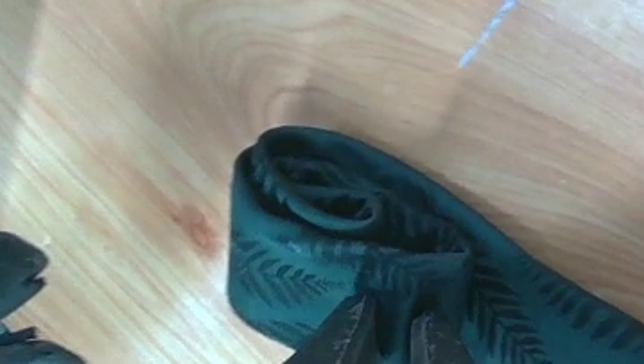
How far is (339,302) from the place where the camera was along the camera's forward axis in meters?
0.143

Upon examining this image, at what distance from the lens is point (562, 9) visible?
0.126 m

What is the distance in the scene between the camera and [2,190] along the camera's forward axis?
266 millimetres

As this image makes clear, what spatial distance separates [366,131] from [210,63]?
4.5cm

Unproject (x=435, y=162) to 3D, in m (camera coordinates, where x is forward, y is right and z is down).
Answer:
(0.153, 0.023, -0.004)

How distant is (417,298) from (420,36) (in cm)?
4.9

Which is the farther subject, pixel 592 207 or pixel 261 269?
pixel 261 269

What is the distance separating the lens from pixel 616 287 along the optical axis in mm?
135

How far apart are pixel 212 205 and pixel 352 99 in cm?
5.7

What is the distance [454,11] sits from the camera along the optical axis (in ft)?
0.458

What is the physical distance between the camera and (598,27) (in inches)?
4.85

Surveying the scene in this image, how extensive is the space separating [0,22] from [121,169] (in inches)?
2.21

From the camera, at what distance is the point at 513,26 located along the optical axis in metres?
0.133

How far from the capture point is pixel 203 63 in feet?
0.611

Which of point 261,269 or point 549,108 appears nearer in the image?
point 549,108

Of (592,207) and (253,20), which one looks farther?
(253,20)

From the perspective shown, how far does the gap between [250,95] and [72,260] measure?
0.106m

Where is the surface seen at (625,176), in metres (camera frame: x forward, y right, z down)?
(0.128, 0.052, -0.001)

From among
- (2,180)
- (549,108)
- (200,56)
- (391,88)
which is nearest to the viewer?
(549,108)

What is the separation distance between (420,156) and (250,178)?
0.034 meters

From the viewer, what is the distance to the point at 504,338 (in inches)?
5.58

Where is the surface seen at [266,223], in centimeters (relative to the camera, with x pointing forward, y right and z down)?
(15.2, -1.0, 0.8)

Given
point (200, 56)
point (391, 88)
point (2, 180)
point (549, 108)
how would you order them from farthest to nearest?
point (2, 180) → point (200, 56) → point (391, 88) → point (549, 108)
